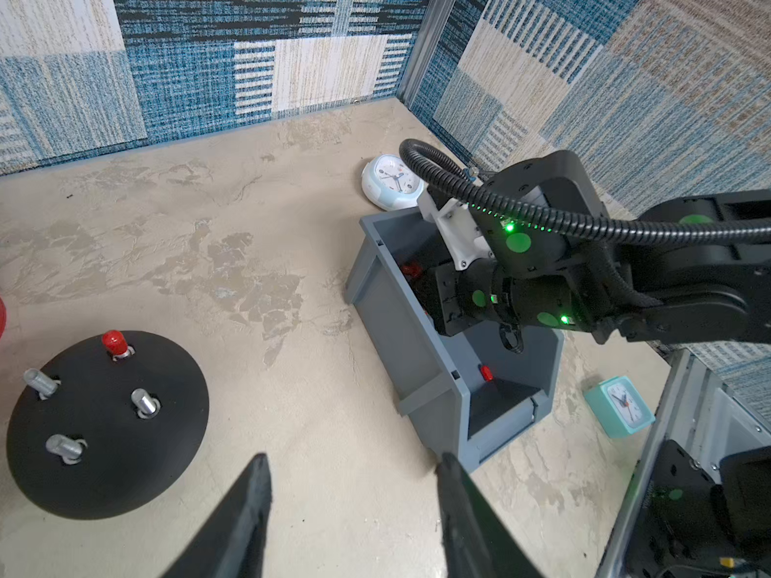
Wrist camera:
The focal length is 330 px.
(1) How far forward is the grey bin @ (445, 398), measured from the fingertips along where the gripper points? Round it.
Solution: 16cm.
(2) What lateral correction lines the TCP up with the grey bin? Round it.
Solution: Right 8cm.
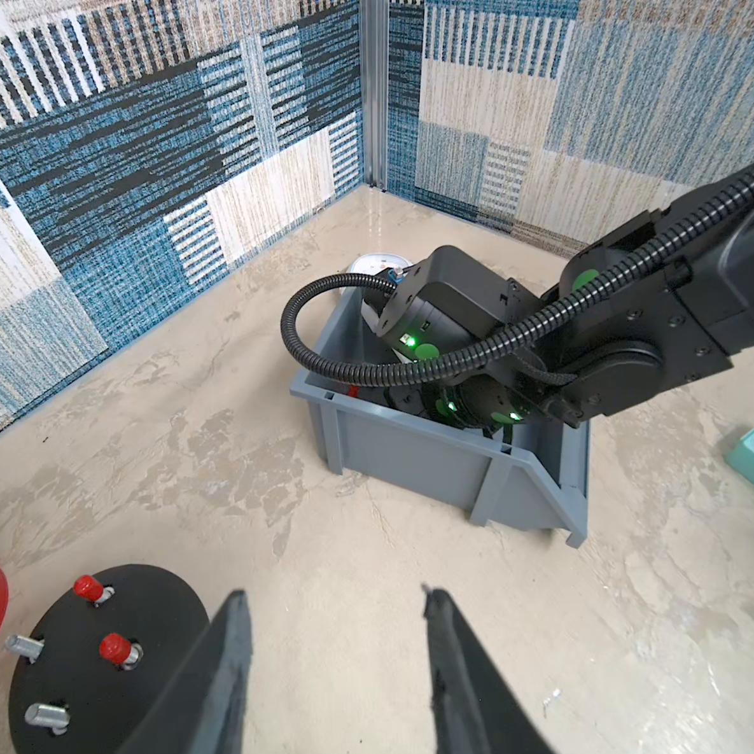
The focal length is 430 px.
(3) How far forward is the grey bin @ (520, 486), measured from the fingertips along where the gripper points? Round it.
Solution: 19cm.
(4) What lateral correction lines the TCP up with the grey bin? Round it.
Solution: Right 13cm.
